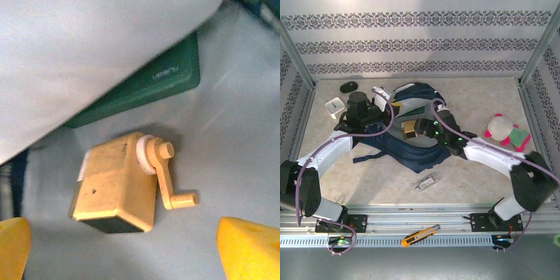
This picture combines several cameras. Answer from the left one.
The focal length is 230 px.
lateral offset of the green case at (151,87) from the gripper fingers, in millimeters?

right by 27 mm

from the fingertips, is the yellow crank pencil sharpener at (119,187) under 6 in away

yes

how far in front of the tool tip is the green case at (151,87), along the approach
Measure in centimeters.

around 14.7 cm

